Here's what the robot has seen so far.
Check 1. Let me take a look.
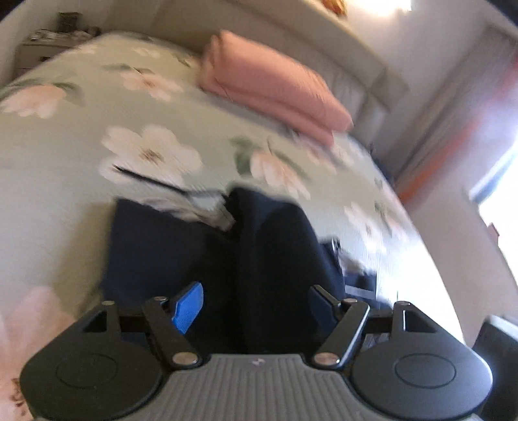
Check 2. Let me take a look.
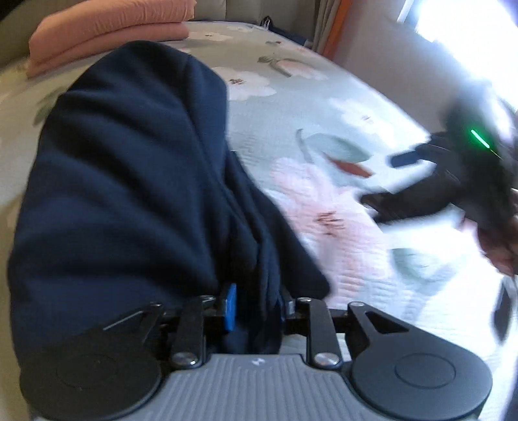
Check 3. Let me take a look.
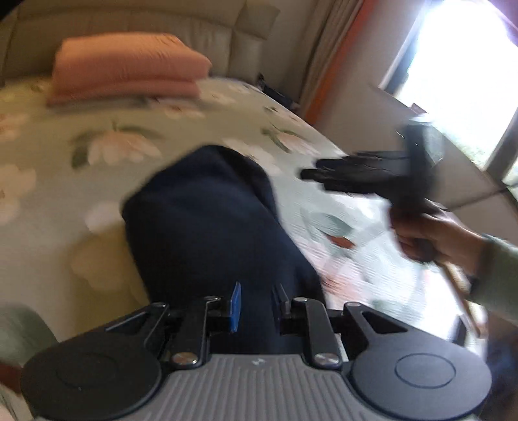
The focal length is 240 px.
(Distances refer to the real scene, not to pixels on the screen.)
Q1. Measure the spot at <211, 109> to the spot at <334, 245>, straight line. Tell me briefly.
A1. approx 67.4cm

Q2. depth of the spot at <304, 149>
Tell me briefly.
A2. About 85.0cm.

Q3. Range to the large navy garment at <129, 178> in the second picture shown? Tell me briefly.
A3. Its depth is about 12.4cm.

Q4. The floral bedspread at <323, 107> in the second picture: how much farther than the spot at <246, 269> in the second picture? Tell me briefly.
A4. 35.0cm farther.

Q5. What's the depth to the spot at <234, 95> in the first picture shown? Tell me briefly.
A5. Somewhere near 72.0cm.

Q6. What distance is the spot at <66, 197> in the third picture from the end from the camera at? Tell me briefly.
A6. 23.8cm, roughly.

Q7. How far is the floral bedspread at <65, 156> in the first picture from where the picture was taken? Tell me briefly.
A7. Close to 26.9cm.

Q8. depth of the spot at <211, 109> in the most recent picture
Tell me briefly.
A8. Its depth is about 82.0cm.

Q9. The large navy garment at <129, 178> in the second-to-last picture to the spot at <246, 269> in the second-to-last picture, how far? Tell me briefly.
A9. 8.7cm

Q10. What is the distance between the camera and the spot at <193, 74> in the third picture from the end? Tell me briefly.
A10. It's roughly 74.9cm from the lens.

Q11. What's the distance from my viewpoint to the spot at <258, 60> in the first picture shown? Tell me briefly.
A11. About 67.8cm.

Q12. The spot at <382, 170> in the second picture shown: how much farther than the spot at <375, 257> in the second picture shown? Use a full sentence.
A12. The spot at <382, 170> in the second picture shown is 12.4cm farther back.

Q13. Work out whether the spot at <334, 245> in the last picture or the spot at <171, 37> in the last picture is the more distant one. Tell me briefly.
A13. The spot at <171, 37> in the last picture, I'd say.

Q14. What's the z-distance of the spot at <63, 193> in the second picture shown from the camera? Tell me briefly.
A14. Maybe 10.8cm.

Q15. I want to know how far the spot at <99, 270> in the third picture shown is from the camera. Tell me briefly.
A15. Roughly 26.5cm.

